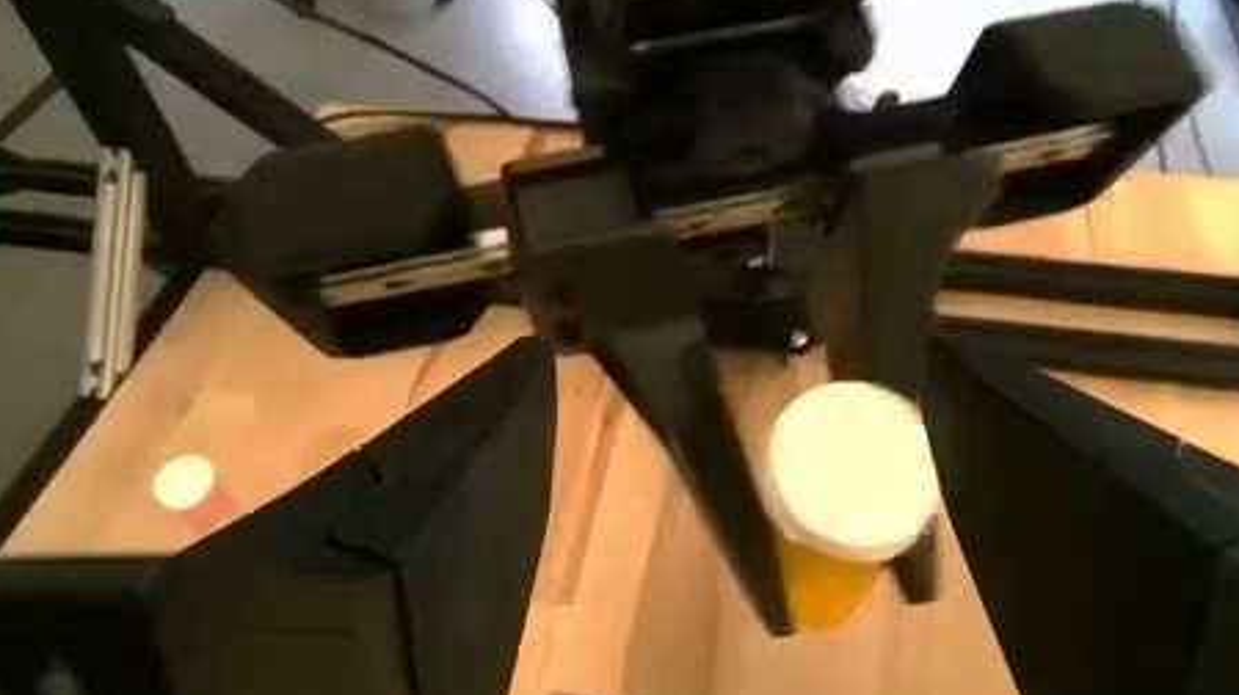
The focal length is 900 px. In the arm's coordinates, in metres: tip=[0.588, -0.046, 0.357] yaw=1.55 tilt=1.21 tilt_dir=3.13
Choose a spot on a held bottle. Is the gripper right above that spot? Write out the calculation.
Held bottle: at (845, 506)
Where the gripper would land: (746, 523)
Error right in the picture: about 0.014 m
Error up in the picture: about 0.000 m
Picture right, in the arm's axes = (cos(yaw), sin(yaw)) = (cos(1.55), sin(1.55)) = (0.021, 1.000)
Picture up, in the arm's axes = (-sin(yaw), cos(yaw)) = (-1.000, 0.021)
Move = error right * picture right + error up * picture up = 0.014 * (0.021, 1.000) + 0.000 * (-1.000, 0.021) = (0.000, 0.014) m
New position = tip + move = (0.588, -0.046) + (0.000, 0.014) = (0.588, -0.032) m
Length of the move = sqrt(0.000^2 + 0.014^2) = 0.014 m
Lined up (within 0.02 m)? 0.014 < 0.02, so yes
